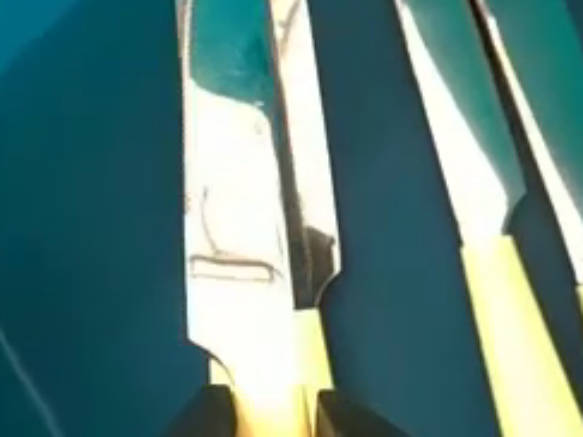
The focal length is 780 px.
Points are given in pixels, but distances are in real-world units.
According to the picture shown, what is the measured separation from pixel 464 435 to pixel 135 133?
10.3 centimetres

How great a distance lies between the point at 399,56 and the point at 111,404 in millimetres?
108

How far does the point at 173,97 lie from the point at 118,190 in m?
0.027

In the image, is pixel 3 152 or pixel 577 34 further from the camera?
pixel 3 152

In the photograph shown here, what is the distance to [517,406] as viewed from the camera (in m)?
0.149

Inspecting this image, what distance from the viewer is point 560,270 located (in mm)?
160

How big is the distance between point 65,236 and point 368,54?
8.6 centimetres

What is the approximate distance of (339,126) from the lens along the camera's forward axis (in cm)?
17.7

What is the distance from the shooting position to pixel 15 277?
0.198m

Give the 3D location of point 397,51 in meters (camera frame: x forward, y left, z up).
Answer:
(0.175, -0.022, 0.036)

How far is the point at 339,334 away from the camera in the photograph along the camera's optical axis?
17.6 centimetres

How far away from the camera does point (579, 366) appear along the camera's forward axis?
0.156m

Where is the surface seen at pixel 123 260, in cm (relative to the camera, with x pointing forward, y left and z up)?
(19.0, 4.2, -1.0)

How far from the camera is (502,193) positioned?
159 millimetres

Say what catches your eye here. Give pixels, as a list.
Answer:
- pale yellow-handled knife (245, 303)

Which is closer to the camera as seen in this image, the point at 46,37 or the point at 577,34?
the point at 577,34

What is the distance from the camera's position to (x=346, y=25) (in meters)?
0.177
